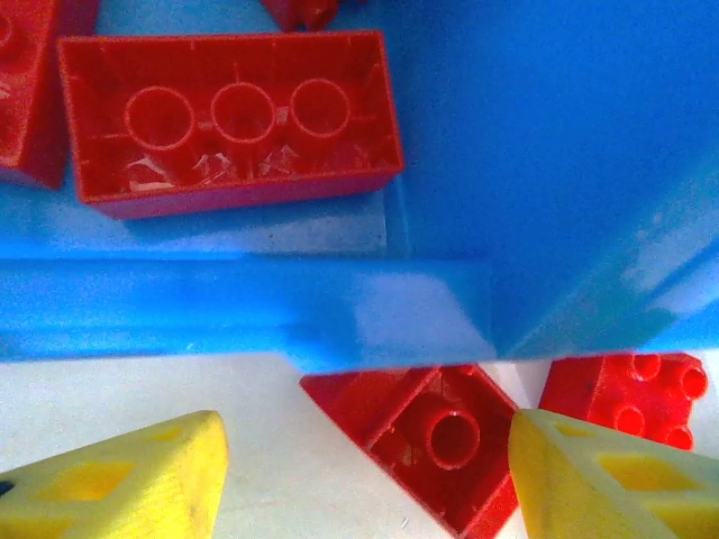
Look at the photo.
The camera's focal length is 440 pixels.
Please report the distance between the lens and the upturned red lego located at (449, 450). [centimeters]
~10.1 centimeters.
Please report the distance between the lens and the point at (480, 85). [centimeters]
~7.0 centimeters.
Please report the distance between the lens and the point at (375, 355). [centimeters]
~6.1 centimeters.
